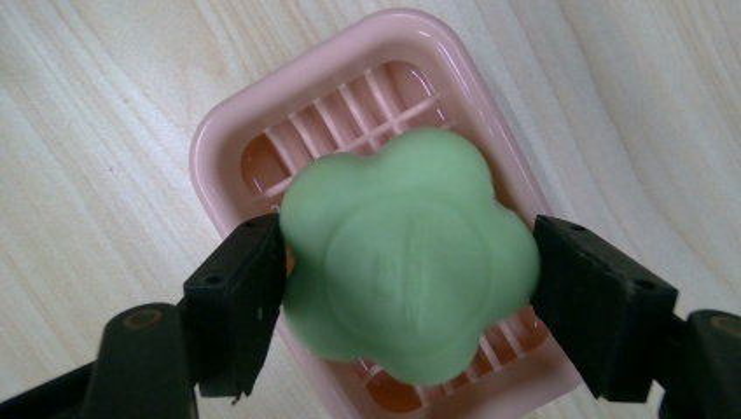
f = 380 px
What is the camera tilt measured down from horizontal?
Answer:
84 deg
